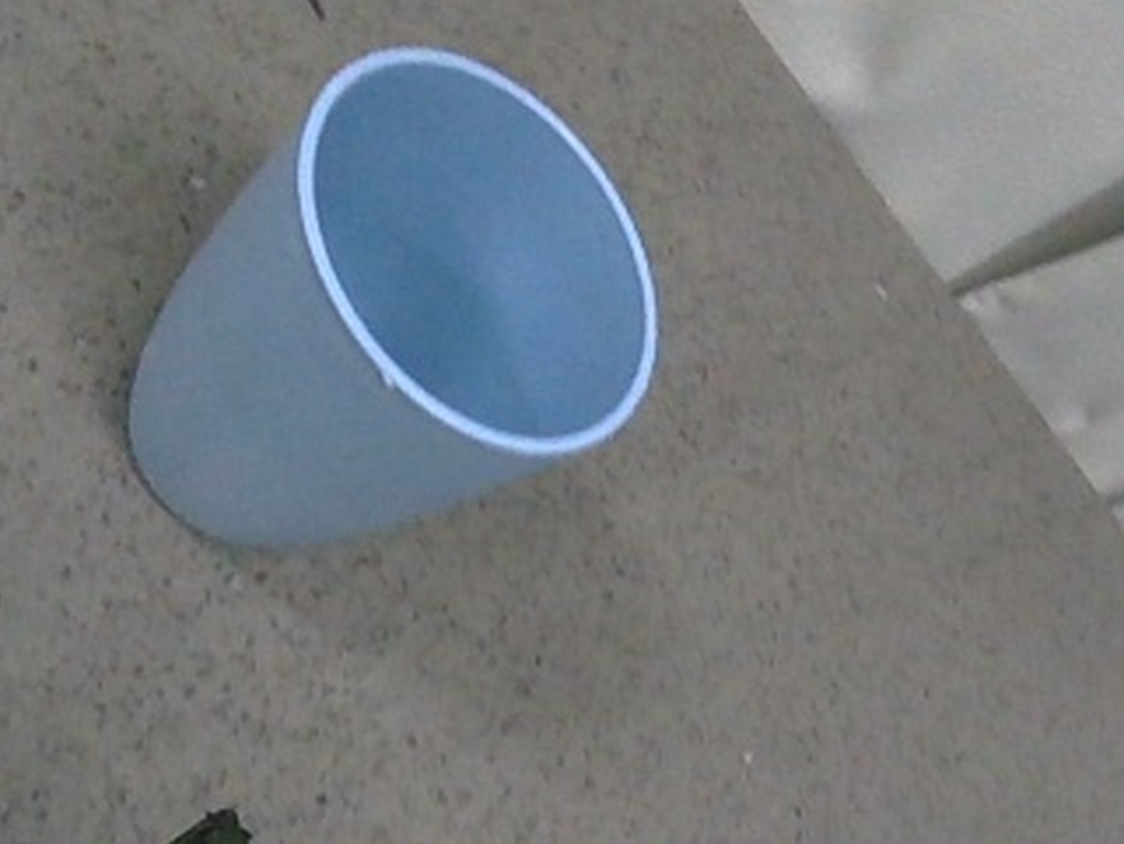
The real width of the blue cup is roughly 0.072 m.
At full length, the blue cup measures close to 0.112 m.
The depth of the blue cup is 0.321 m.
